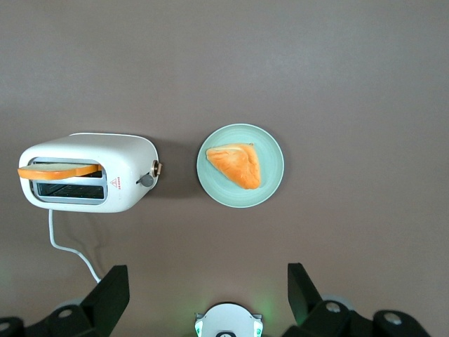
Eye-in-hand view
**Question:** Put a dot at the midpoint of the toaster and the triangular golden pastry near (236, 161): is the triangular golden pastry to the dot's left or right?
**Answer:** right

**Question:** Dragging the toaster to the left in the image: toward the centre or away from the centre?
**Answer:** away from the centre

